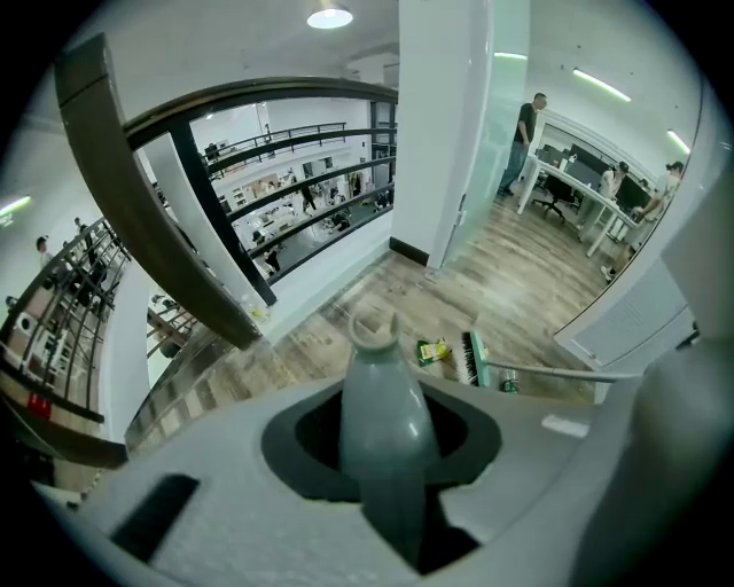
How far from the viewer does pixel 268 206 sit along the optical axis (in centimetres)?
585.3

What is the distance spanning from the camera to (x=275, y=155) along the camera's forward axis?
4749mm

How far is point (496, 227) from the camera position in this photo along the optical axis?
152.0 cm

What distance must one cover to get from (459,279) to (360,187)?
6.678m

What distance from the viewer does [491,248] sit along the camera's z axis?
1.280 meters

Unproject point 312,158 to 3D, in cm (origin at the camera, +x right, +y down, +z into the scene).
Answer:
(-240.9, -537.0, 576.5)

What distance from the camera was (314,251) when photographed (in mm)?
897

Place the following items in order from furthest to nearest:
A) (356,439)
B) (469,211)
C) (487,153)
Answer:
(469,211), (487,153), (356,439)

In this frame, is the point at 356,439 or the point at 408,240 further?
the point at 408,240

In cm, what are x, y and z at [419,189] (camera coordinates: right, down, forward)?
(25.0, -54.5, 82.9)

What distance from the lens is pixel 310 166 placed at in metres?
5.965

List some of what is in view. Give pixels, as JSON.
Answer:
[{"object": "grey dustpan handle", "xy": [376, 380]}]

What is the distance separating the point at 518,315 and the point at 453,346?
1.703 feet

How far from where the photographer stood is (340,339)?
812 mm

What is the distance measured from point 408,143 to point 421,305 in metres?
0.847

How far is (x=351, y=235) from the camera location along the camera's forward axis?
1.202 meters

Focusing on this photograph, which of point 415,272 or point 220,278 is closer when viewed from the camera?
point 220,278

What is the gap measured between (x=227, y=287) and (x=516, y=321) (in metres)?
1.587
